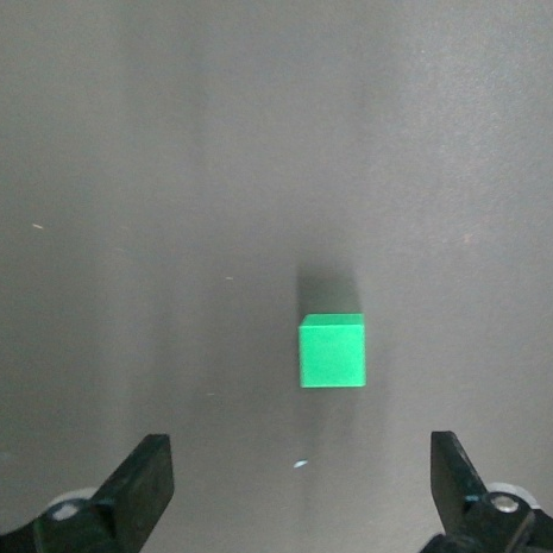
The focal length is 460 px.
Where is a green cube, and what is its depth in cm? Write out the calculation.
Location: (332, 338)
Opposite edges: (331, 314), (333, 386)
Size in the image = √((333 − 331)² + (386 − 314)²) = 72 px
Actual size ≈ 4.2 cm
Distance = focal length × actual size ÷ size in the image = 460 × 4.2 ÷ 72 = 26.8 cm
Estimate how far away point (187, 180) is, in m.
0.275
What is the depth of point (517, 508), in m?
0.103
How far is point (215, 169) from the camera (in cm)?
27.4
